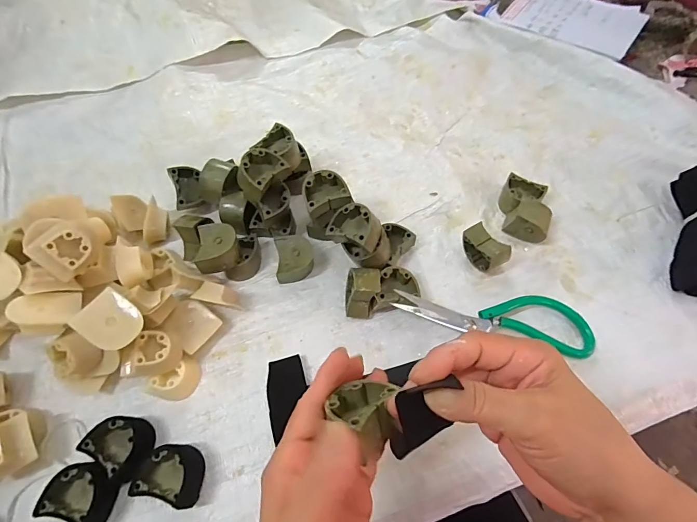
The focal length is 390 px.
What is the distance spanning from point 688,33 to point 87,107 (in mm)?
876

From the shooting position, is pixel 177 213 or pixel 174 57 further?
pixel 174 57

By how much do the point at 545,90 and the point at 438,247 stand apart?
31.4cm

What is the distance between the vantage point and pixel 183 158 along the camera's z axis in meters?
0.486

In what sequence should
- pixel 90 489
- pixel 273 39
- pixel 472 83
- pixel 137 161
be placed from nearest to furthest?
pixel 90 489 → pixel 137 161 → pixel 472 83 → pixel 273 39

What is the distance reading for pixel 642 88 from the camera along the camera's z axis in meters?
0.506

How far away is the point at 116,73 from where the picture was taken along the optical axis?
22.75 inches

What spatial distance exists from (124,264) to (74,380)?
0.112 metres

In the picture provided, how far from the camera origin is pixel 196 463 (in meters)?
0.333

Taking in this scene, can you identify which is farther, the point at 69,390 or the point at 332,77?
the point at 332,77

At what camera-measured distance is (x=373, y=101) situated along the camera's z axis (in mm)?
546

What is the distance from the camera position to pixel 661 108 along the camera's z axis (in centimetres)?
49.6

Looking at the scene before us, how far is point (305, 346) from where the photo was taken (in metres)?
0.386

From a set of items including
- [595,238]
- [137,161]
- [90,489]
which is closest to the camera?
[90,489]

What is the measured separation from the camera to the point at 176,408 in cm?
35.8

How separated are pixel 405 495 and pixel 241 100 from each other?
0.511 metres

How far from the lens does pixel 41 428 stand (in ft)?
1.157

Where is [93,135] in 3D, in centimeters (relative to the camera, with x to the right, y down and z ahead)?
(-33.4, -16.5, 50.8)

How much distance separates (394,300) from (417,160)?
0.206 meters

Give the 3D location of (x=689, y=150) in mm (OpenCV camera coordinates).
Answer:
(427, -139, 487)

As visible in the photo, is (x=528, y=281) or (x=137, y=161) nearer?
(x=528, y=281)

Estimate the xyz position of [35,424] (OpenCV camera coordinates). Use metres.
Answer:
(-0.283, 0.148, 0.351)

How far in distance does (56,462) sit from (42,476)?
15 mm
